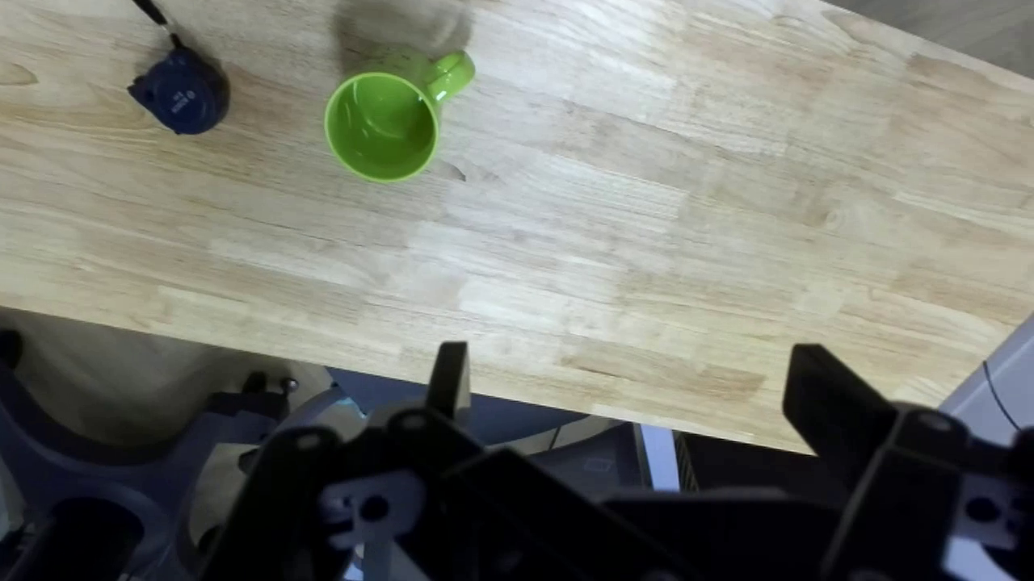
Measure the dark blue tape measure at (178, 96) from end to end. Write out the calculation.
Physical size ≈ 6.4 cm
Endpoints: (158, 120), (207, 63)
Apparent size = √((207 - 158)² + (120 - 63)²) = 75 px
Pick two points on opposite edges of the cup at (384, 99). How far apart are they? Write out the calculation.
Physical size ≈ 9.2 cm
Endpoints: (346, 80), (439, 127)
Apparent size = √((439 - 346)² + (127 - 80)²) = 104 px
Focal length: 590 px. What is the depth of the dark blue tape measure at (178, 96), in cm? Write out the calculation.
Distance = focal length × physical size / apparent size = 590 × 6.4 / 75 = 50.3 cm
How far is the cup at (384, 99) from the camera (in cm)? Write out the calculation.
Distance = focal length × physical size / apparent size = 590 × 9.2 / 104 = 52.2 cm
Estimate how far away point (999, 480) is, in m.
0.110
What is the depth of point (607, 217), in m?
0.609
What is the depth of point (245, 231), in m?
0.599
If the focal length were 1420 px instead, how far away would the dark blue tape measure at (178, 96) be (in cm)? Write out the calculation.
Distance = focal length × physical size / apparent size = 1420 × 6.4 / 75 = 121.2 cm
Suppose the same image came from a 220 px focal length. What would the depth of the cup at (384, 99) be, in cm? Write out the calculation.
Distance = focal length × physical size / apparent size = 220 × 9.2 / 104 = 19.5 cm
